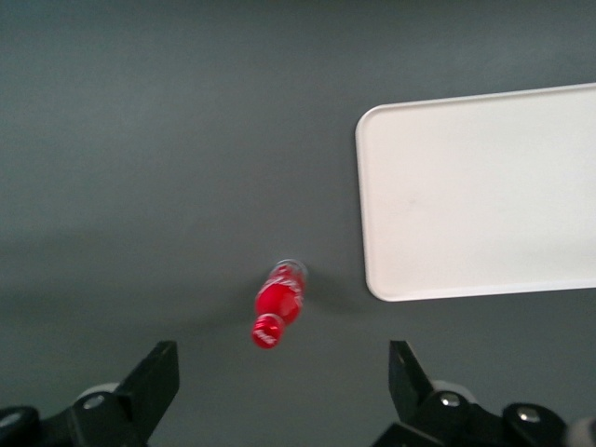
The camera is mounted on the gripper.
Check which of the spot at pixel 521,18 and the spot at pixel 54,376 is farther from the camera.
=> The spot at pixel 54,376
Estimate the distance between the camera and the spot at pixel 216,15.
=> 46.1 cm
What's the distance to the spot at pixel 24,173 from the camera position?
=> 51.0 cm
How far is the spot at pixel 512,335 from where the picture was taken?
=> 51.0 cm
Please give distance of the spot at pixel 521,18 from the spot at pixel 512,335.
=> 42.3 cm
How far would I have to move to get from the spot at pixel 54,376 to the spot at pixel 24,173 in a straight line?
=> 31.8 cm
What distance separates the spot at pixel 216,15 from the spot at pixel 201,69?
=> 7.0 cm
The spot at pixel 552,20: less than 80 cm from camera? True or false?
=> True
